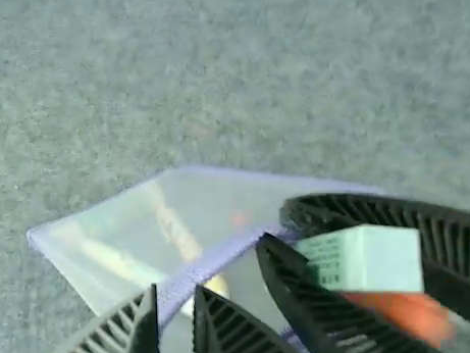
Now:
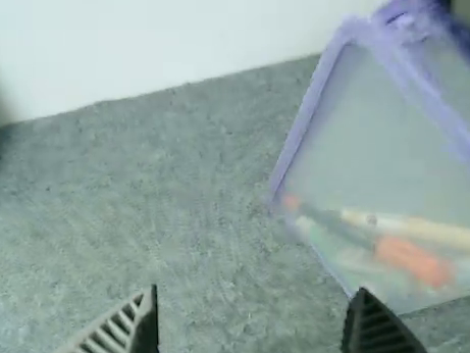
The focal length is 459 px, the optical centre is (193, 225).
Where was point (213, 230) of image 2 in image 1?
[174, 142]
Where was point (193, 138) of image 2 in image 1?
[162, 15]
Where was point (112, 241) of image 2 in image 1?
[54, 136]
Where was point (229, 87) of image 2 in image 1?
out of view
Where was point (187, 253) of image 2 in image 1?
[141, 166]
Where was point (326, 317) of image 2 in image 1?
hidden
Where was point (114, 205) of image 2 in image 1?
[58, 89]
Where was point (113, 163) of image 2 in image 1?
[60, 31]
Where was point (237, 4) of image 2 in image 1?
out of view
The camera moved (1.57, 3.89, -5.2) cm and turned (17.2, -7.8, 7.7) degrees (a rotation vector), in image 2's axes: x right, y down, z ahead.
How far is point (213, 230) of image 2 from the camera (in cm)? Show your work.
Same point in image 1: (174, 142)
Lens distortion: small
Corrected for the turn = (174, 142) rotated by (-17.2, 7.8, -7.7) degrees = (235, 280)
Parallax in y = 280 − 230 = 50 px
Pixels from centre = 280 − 225 = 55 px
Depth = (focal length × move down − pixels from centre × move ahead) / parallax = (459 × 3.89 − 55 × (-5.2)) / 50 = (1785.51 − (-286)) / 50 = 2071.51 / 50 = 41.4 cm
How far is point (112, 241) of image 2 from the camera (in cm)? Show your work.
Same point in image 1: (54, 136)
Lens distortion: small
Corrected for the turn = (54, 136) rotated by (-17.2, 7.8, -7.7) degrees = (120, 290)
Parallax in y = 290 − 241 = 49 px
Pixels from centre = 290 − 225 = 65 px
Depth = (focal length × move down − pixels from centre × move ahead) / parallax = (459 × 3.89 − 65 × (-5.2)) / 49 = (1785.51 − (-338)) / 49 = 2123.51 / 49 = 43.3 cm
